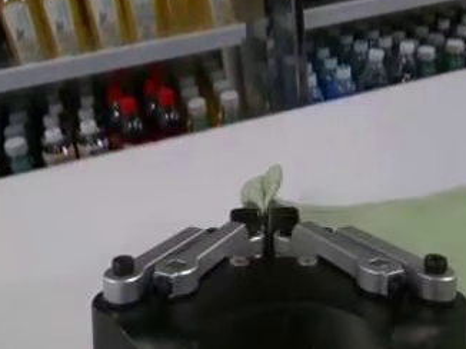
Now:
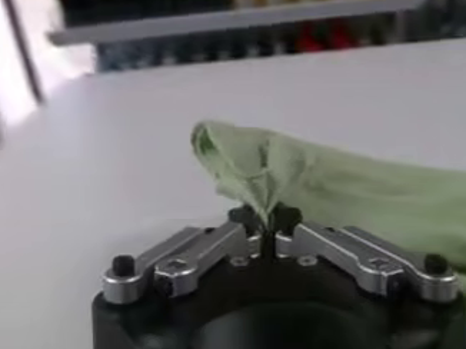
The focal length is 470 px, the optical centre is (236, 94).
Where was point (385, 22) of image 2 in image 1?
[208, 58]
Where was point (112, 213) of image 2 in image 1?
out of view
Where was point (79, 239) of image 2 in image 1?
out of view
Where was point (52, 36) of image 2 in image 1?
out of view
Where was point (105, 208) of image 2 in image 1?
out of view
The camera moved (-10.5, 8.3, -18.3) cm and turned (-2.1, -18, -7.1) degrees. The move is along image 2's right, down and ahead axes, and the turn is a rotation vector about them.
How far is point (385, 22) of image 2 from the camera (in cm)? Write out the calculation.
In image 1: (208, 58)
Lens distortion: small
With the camera's turn undone = (208, 58) rotated by (2.1, 18, 7.1) degrees = (364, 45)
Shift in y = 45 - 22 = 23 px
Pixels from centre = 45 - 94 = -49 px
Depth = (focal length * move down - pixels from centre * move ahead) / shift = (470 * 8.3 - (-49) * (-18.3)) / 23 = (3901 - 896.7) / 23 = 3004.3 / 23 = 130.6 cm
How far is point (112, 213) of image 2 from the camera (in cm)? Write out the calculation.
In image 1: out of view, so can't triangulate
Depth by eye ~ 36.1 cm
